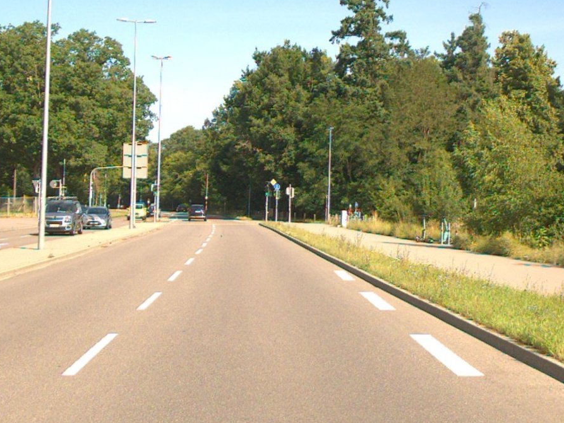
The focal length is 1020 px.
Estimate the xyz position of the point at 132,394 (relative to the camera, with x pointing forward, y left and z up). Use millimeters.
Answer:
(8482, 1242, -1445)

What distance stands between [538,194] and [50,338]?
80.9 ft

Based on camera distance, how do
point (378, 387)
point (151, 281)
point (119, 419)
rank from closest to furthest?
point (119, 419) → point (378, 387) → point (151, 281)

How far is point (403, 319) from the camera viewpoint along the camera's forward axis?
45.7ft

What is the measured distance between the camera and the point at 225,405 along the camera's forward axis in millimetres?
7949

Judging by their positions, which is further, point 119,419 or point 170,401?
point 170,401

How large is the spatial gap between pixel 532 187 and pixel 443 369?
85.3 feet

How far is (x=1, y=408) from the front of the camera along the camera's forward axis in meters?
7.77

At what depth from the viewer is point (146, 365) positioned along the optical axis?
10.00 metres

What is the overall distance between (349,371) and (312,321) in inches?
159

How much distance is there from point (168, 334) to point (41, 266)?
1486 centimetres

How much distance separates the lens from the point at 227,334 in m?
12.3

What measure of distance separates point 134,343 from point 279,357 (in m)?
1.93

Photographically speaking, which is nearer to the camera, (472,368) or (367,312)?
(472,368)

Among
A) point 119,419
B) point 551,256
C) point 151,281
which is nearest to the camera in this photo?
point 119,419

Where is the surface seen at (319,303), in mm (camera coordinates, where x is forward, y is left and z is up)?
(16303, -609, -1404)

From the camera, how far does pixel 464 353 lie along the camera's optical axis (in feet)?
35.6

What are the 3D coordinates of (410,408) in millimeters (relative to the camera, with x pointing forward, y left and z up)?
(7806, -987, -1439)

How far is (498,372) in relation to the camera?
9.51 metres

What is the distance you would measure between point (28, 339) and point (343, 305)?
18.0ft

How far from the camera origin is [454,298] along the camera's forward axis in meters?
14.8

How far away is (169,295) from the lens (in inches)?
694

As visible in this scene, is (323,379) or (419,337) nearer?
(323,379)
